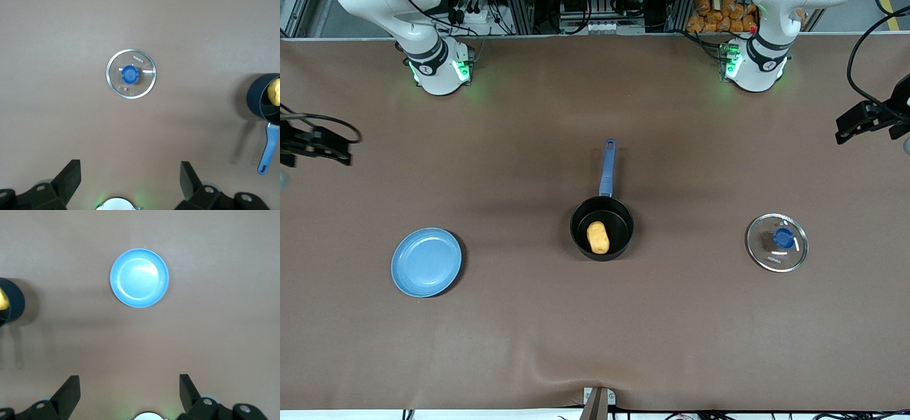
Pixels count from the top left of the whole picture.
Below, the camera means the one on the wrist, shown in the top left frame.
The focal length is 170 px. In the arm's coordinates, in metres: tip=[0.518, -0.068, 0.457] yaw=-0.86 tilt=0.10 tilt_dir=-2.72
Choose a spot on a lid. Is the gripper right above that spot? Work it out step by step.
Lid: pixel (131, 74)
Spot straight below the gripper: (142, 100)
Error right in the picture: about -0.033 m
Error up in the picture: about 0.092 m
Picture right, in the arm's axes = (cos(yaw), sin(yaw)) = (cos(-0.86), sin(-0.86)) = (0.652, -0.758)
Picture up, in the arm's axes = (-sin(yaw), cos(yaw)) = (0.758, 0.652)
Move = error right * picture right + error up * picture up = -0.033 * (0.652, -0.758) + 0.092 * (0.758, 0.652) = (0.048, 0.085) m
New position = tip + move = (0.518, -0.068) + (0.048, 0.085) = (0.566, 0.017) m
Length of the move = sqrt(0.048^2 + 0.085^2) = 0.098 m
Lined up (within 0.02 m)? 0.098 >= 0.02, so no
